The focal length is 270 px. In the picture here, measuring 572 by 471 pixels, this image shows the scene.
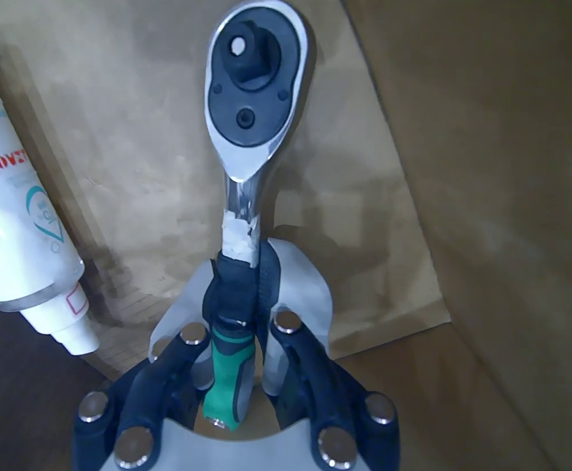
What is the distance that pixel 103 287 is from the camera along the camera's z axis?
0.455ft

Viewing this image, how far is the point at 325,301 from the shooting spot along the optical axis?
97mm

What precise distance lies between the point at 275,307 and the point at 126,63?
10.8 centimetres

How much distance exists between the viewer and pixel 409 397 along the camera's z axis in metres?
0.14

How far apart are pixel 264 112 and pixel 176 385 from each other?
3.43 inches

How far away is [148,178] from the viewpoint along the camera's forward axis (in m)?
0.12

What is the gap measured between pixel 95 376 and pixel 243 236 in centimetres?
15.8

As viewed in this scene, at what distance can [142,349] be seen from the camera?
0.16 metres

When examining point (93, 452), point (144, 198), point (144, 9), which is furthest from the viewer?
point (144, 198)

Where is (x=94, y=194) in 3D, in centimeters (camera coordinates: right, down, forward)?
(-8.8, -1.8, 11.5)

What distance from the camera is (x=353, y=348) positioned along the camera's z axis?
0.17m

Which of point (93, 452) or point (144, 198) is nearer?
point (93, 452)

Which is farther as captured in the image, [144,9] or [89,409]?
[144,9]

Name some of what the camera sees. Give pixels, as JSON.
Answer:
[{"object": "ratchet wrench", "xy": [254, 86]}]

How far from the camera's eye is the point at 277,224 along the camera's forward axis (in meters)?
0.13

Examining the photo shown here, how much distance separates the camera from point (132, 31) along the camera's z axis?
93mm

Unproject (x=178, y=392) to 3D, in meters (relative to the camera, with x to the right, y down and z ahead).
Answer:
(-0.030, 0.044, 0.070)
